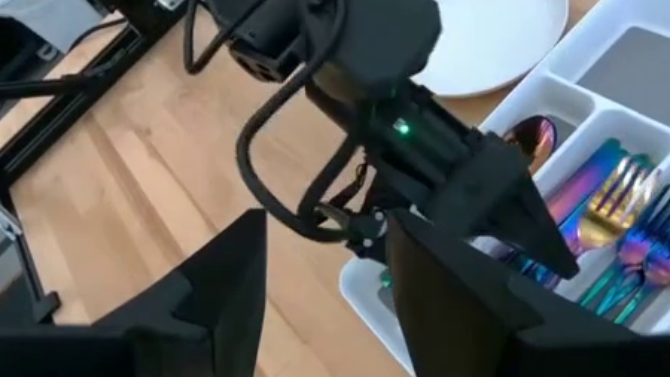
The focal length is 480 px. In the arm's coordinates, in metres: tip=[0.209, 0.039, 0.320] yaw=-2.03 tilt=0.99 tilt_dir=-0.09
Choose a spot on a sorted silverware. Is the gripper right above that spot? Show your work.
Sorted silverware: pixel (639, 228)
Where the gripper would land: (509, 363)
Gap right in the picture ≈ 0.108 m
Gap up in the picture ≈ 0.084 m
Picture right, in the arm's axes = (cos(yaw), sin(yaw)) = (cos(-2.03), sin(-2.03)) = (-0.443, -0.896)
Picture up, in the arm's axes = (-sin(yaw), cos(yaw)) = (0.896, -0.443)
Move = gap right × picture right + gap up × picture up = 0.108 × (-0.443, -0.896) + 0.084 × (0.896, -0.443) = (0.027, -0.134) m
Target = tip + move = (0.209, 0.039) + (0.027, -0.134) = (0.236, -0.095) m
Distance to move = √(0.027² + (-0.134)²) = 0.137 m
Lined up (within 0.02 m)? 0.137 ≥ 0.02, so no
